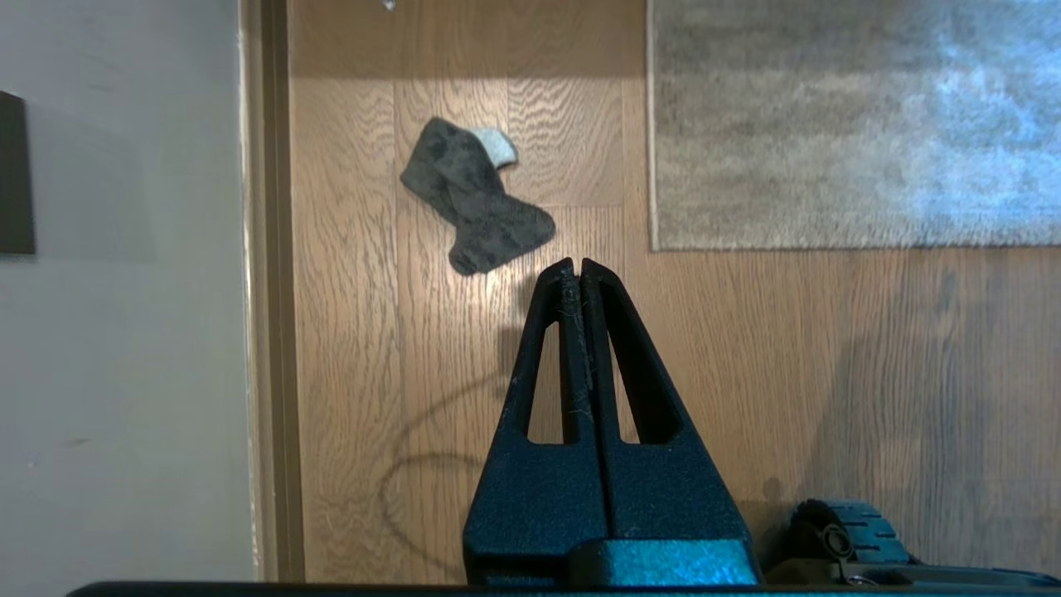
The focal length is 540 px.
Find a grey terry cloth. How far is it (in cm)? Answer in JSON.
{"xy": [506, 226], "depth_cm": 57.2}
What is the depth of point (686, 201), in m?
0.604
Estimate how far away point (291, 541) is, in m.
0.595
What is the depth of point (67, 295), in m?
0.323
